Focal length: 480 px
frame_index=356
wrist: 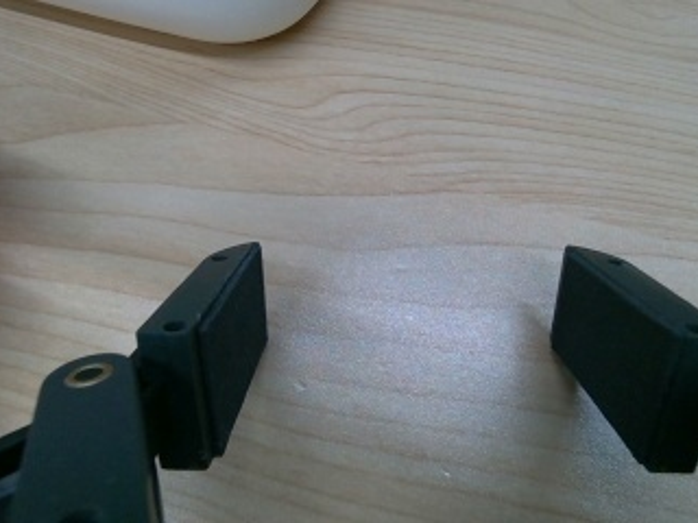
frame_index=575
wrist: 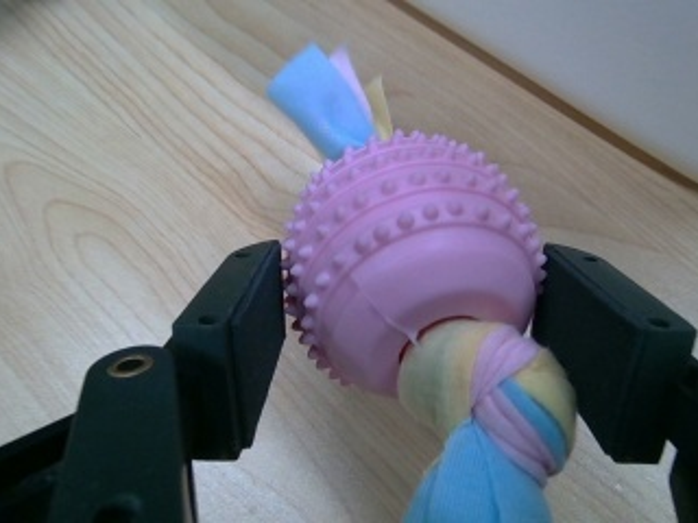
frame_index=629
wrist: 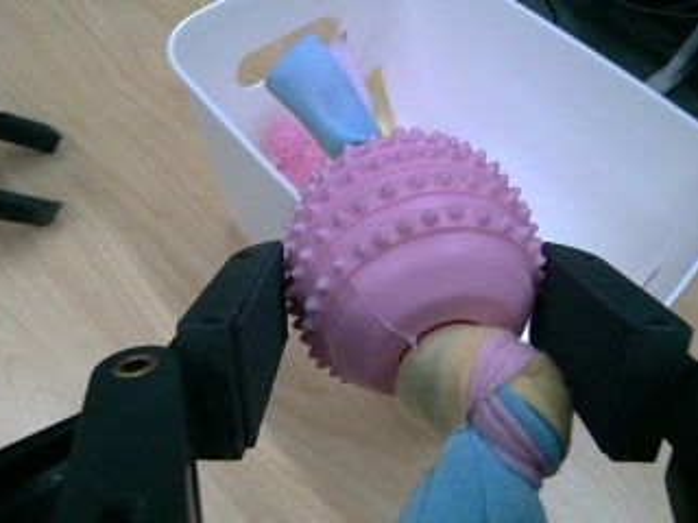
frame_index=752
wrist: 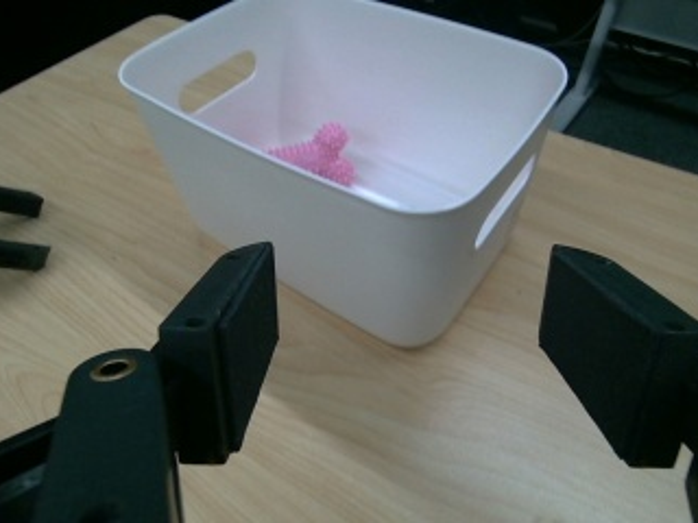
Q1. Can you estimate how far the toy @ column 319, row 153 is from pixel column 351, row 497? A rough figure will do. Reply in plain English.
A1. Straight-line distance, pixel column 351, row 497 to the toy @ column 319, row 153: 27 cm.

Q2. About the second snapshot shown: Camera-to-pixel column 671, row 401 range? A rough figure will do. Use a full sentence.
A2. The estimated depth of pixel column 671, row 401 from the camera is 7 cm.

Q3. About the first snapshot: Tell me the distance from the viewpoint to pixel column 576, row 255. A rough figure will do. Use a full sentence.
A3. Pixel column 576, row 255 is at a depth of 8 cm.

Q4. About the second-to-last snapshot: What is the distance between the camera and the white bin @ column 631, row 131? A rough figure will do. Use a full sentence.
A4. The camera sees the white bin @ column 631, row 131 at a depth of 25 cm.

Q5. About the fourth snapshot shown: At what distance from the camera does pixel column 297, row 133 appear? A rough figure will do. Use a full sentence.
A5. Along the camera's viewing axis, pixel column 297, row 133 is 48 cm out.

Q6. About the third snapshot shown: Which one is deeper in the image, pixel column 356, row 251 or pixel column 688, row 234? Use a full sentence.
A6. Between pixel column 688, row 234 and pixel column 356, row 251, the one lying at greater depth is pixel column 688, row 234.

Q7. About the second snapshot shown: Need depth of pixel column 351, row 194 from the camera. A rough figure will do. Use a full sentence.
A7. Pixel column 351, row 194 sits 9 cm from the camera.

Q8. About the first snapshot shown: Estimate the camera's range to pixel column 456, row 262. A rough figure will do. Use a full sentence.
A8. The estimated depth of pixel column 456, row 262 from the camera is 11 cm.

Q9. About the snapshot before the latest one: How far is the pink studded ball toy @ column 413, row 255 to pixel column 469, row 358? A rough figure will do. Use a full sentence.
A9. The direct distance between the pink studded ball toy @ column 413, row 255 and pixel column 469, row 358 works out to 2 cm.

